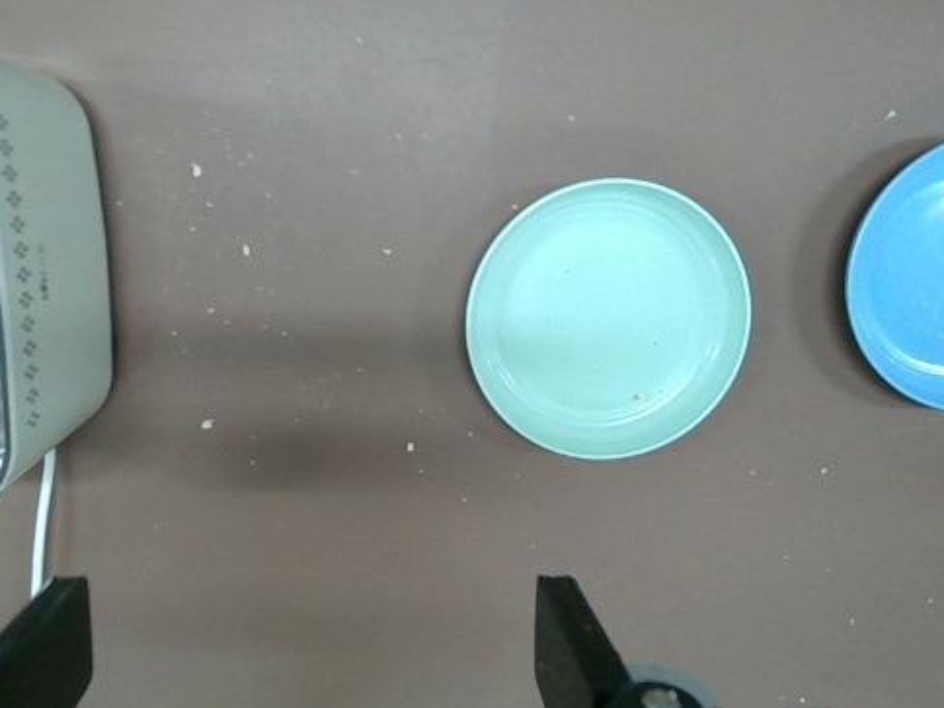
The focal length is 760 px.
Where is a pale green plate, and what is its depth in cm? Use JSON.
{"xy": [611, 299], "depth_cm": 53.7}
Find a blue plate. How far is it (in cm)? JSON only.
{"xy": [913, 270], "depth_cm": 52.8}
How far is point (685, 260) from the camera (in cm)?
52.9
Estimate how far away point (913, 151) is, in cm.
52.5
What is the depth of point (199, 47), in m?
0.52
